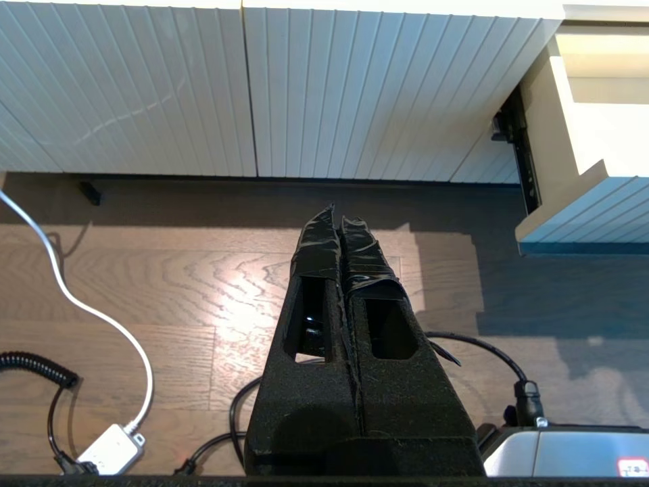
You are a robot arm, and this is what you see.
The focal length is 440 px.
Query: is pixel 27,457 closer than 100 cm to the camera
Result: yes
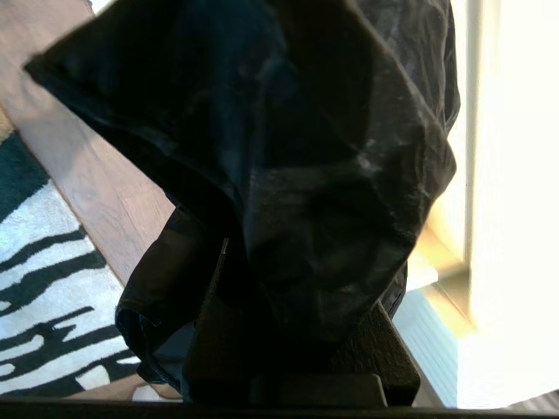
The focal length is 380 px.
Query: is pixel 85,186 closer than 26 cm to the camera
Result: no
